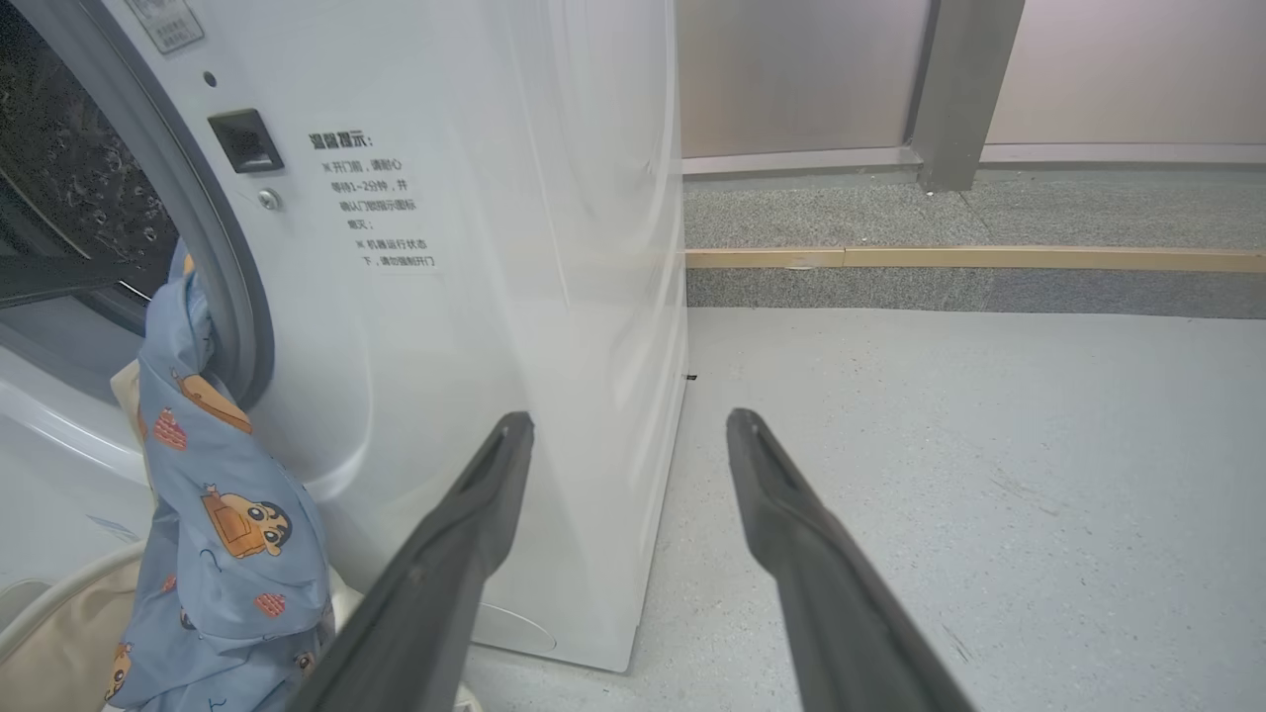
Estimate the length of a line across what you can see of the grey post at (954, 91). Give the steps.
True size ≈ 14.0 cm
Opposite edges: (921, 85), (997, 100)
Apparent size = sqrt((997 - 921)^2 + (100 - 85)^2) = 77 px
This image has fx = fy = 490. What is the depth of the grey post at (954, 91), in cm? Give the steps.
Depth = focal length * true size / apparent size = 490 * 14.0 / 77 = 89.1 cm
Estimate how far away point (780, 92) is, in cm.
99.8
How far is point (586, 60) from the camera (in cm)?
24.6
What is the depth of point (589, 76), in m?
0.253
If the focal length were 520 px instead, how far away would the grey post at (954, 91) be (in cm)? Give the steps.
Depth = focal length * true size / apparent size = 520 * 14.0 / 77 = 94.5 cm
